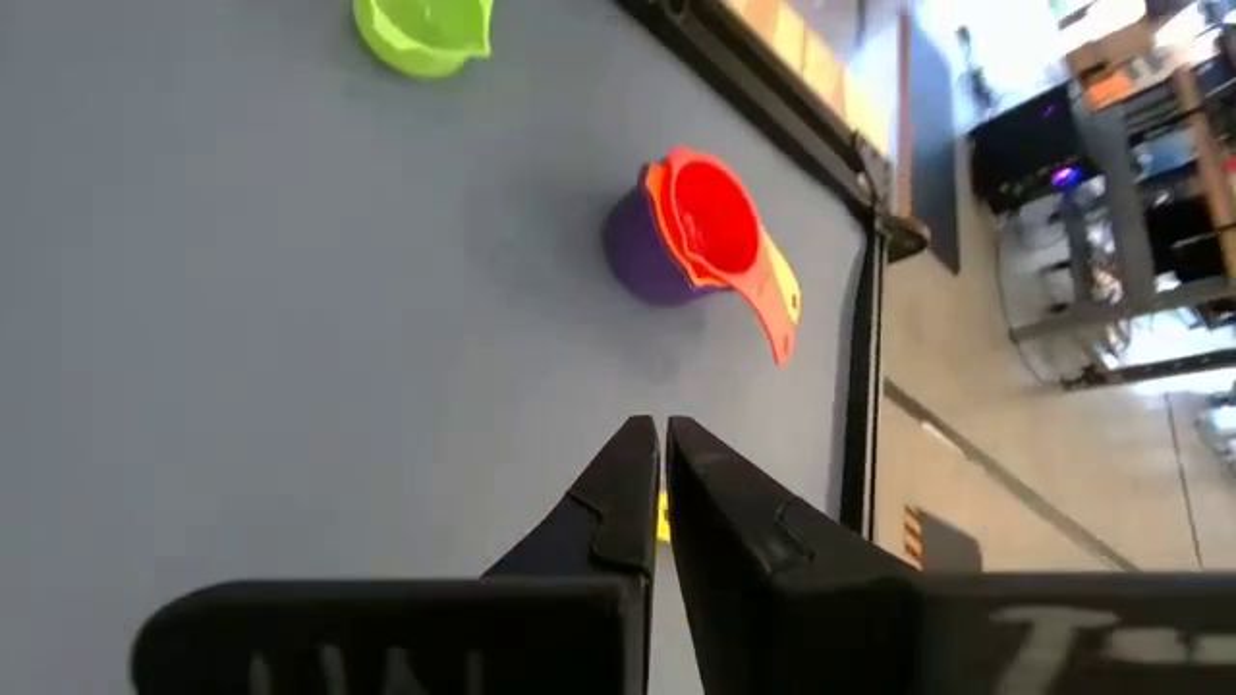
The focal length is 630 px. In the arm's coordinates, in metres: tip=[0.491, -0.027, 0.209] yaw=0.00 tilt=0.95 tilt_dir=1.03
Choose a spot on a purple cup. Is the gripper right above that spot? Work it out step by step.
Purple cup: at (642, 246)
Spot straight below the gripper: (349, 547)
Error right in the image: about 0.122 m
Error up in the image: about 0.169 m
Image right, in the arm's axes = (cos(yaw), sin(yaw)) = (cos(0.00), sin(0.00)) = (1.000, 0.000)
Image up, in the arm's axes = (-sin(yaw), cos(yaw)) = (0.000, 1.000)
Move = error right * image right + error up * image up = 0.122 * (1.000, 0.000) + 0.169 * (0.000, 1.000) = (0.122, 0.169) m
New position = tip + move = (0.491, -0.027) + (0.122, 0.169) = (0.613, 0.142) m
Length of the move = sqrt(0.122^2 + 0.169^2) = 0.208 m
Lined up (within 0.02 m)? 0.208 >= 0.02, so no
